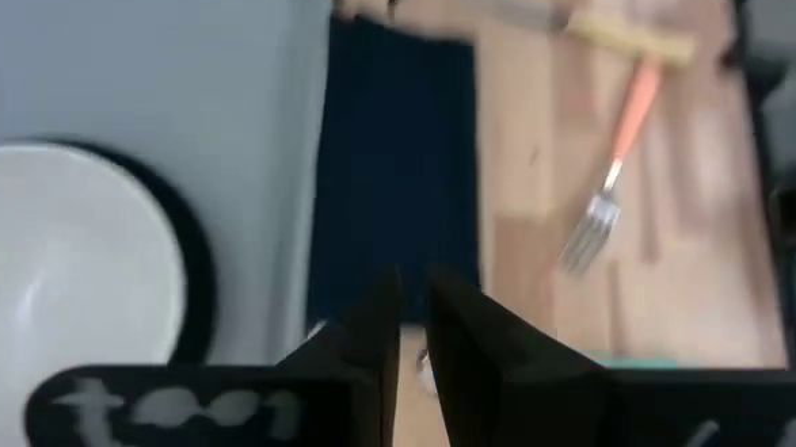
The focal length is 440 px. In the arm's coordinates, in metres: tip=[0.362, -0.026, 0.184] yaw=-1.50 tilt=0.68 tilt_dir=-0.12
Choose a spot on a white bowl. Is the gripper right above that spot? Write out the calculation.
White bowl: pixel (64, 282)
Spot straight below the gripper: (348, 325)
Error right in the picture ≈ -0.172 m
Error up in the picture ≈ 0.023 m
Picture right, in the arm's axes = (cos(yaw), sin(yaw)) = (cos(-1.50), sin(-1.50)) = (0.071, -0.997)
Picture up, in the arm's axes = (-sin(yaw), cos(yaw)) = (0.997, 0.071)
Move = error right * picture right + error up * picture up = -0.172 * (0.071, -0.997) + 0.023 * (0.997, 0.071) = (0.011, 0.173) m
Target = tip + move = (0.362, -0.026) + (0.011, 0.173) = (0.373, 0.147) m
Distance to move = sqrt(0.011^2 + 0.173^2) = 0.173 m
Lined up (within 0.02 m)? 0.173 >= 0.02, so no
